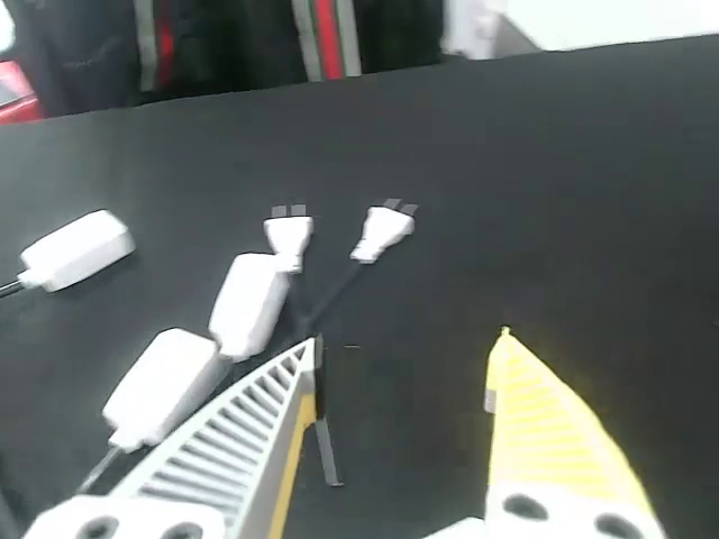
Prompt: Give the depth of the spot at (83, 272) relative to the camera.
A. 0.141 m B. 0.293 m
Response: B

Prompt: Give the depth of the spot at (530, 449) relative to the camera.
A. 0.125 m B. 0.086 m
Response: B

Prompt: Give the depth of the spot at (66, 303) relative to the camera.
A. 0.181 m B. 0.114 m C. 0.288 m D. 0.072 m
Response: C

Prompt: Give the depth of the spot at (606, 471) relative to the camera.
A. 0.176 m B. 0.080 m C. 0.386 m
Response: B

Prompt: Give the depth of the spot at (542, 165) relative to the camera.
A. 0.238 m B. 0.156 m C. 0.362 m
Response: C

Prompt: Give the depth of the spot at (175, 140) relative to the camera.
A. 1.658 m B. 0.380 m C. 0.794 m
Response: B

